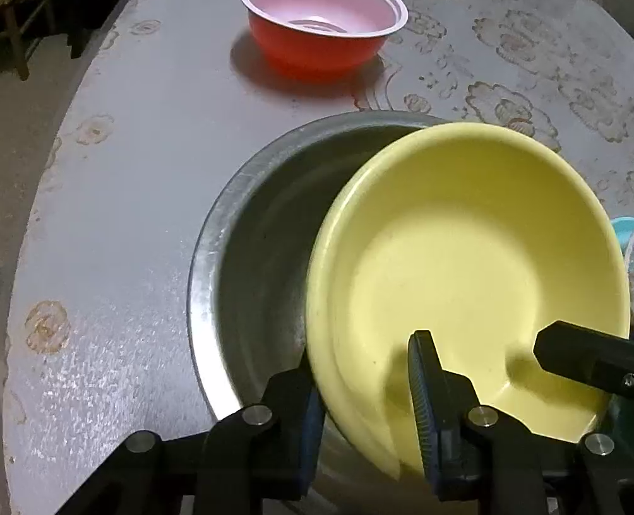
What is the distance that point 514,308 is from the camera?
13.5 centimetres

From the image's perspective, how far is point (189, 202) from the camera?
0.188m

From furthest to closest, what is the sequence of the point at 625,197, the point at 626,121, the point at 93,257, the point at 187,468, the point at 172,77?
the point at 626,121 → the point at 625,197 → the point at 172,77 → the point at 93,257 → the point at 187,468

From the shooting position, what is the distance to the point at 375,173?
0.104m

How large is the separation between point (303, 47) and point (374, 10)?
0.089 metres

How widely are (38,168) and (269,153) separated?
0.505 ft

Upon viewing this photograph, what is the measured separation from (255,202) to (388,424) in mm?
87

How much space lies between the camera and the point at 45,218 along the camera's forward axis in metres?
0.170

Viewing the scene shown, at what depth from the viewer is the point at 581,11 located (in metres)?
0.531

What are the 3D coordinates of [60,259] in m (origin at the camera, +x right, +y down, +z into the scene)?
(-0.128, 0.003, 0.163)

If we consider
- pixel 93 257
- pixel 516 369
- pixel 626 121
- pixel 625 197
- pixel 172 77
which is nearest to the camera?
pixel 516 369

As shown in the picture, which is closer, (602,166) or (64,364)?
(64,364)

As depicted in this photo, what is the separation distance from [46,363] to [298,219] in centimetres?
13.4

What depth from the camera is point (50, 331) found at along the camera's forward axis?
14.7 cm

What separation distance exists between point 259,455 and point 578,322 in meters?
0.125

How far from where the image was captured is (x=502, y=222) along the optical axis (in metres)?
0.133

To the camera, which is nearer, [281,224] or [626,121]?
[281,224]

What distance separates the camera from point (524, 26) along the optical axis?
0.386 meters

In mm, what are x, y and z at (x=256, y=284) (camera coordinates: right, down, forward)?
(-22, 10, 142)

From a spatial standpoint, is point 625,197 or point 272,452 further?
point 625,197

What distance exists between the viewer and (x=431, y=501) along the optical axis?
0.097 metres

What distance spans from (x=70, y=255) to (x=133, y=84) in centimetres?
12.7

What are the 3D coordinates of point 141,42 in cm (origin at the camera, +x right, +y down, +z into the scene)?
(-14.1, -16.0, 24.4)
